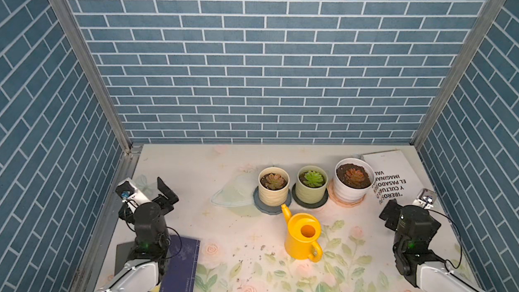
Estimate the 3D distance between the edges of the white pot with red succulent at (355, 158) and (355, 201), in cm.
15.0
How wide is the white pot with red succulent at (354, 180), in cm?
15.9
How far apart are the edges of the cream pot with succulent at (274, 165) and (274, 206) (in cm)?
13.9
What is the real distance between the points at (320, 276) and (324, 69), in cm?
65.8
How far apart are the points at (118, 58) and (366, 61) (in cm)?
80.5
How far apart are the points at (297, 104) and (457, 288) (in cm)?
76.6
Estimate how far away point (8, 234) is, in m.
0.68
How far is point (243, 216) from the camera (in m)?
1.02
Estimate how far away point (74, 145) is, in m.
0.93
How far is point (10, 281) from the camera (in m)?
0.68
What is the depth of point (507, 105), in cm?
82.1
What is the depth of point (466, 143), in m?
0.99
